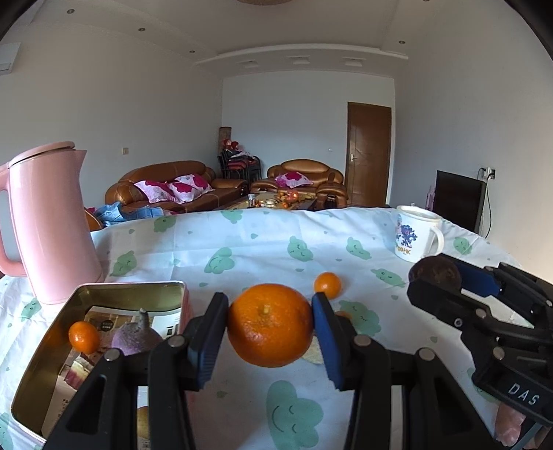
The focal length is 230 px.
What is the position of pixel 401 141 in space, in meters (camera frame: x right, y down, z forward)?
(2.239, -1.530, 3.380)

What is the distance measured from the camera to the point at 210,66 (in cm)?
346.6

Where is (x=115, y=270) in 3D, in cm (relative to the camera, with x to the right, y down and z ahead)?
(-27.8, 7.3, 30.9)

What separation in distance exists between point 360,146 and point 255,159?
2051 mm

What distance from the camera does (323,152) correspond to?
412.5 centimetres

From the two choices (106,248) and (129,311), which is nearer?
(129,311)

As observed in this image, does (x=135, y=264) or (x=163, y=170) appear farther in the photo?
(x=163, y=170)

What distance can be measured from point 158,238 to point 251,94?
15.306ft

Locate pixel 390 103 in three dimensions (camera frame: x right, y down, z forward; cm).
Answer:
(223.4, -242.7, 353.4)

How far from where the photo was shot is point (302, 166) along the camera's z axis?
3891 millimetres

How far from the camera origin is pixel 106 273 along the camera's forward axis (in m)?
0.300

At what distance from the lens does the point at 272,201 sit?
85.89 inches

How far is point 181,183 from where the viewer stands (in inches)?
103.76

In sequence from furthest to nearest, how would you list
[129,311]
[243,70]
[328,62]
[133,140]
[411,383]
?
[243,70], [328,62], [133,140], [129,311], [411,383]

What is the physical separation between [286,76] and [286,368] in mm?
4870

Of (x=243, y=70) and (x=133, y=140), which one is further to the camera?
(x=243, y=70)

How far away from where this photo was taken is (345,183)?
419.6 centimetres

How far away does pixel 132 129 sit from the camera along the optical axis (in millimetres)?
2313

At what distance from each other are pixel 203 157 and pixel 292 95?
84.05 inches

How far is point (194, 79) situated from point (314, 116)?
2377mm

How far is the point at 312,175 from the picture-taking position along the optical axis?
378.7 centimetres

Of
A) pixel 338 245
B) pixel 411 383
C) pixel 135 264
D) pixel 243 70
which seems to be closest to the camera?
pixel 411 383

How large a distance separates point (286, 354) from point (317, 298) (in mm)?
32
